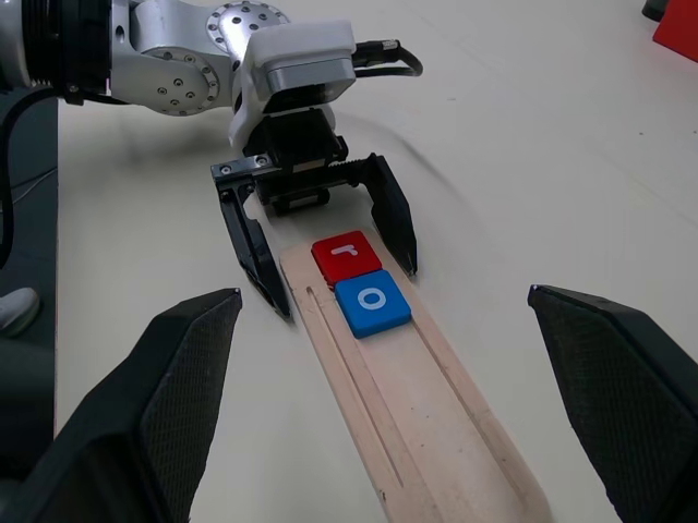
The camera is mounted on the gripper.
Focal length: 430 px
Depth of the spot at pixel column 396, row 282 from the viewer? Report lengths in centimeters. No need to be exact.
24 centimeters
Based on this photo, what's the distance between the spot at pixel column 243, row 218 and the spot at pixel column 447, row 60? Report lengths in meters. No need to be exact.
0.30 meters
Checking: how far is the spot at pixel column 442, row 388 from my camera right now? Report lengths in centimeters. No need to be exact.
21 centimeters
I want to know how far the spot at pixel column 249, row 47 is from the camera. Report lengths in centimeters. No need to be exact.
18 centimeters
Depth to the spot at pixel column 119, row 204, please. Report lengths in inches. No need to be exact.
11 inches
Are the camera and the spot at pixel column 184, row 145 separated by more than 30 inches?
no
